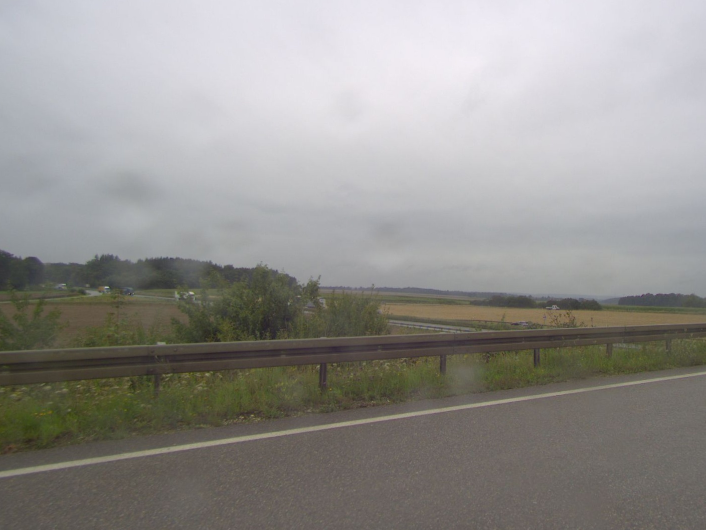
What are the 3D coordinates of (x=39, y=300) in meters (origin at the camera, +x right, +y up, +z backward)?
(-7.26, -0.80, -11.66)

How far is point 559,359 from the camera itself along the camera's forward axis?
802 cm

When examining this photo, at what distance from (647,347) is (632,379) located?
3440 mm

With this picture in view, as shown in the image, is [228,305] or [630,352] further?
[228,305]

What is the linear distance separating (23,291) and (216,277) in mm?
4661

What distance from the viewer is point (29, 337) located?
11382 mm

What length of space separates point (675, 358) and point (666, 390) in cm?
317

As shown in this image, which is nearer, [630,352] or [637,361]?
[637,361]

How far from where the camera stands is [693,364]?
8.71 meters

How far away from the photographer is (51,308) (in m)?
11.5

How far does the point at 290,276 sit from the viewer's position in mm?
12633

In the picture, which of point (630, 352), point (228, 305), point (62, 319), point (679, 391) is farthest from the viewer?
point (62, 319)

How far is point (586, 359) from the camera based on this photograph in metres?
8.24

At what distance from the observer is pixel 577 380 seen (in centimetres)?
720

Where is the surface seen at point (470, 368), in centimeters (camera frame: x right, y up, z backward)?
(184, -154, -754)

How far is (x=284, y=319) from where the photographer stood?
11.7 meters

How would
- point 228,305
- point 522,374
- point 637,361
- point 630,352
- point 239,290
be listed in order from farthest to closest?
1. point 239,290
2. point 228,305
3. point 630,352
4. point 637,361
5. point 522,374

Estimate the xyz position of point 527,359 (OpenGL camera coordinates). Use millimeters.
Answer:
(2967, -1532, -8202)

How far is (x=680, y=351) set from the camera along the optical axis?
9.12m

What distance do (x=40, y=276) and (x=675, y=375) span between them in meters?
13.1

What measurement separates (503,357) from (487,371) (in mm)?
1042

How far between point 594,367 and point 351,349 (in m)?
4.62

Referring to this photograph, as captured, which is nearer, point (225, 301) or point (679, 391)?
point (679, 391)
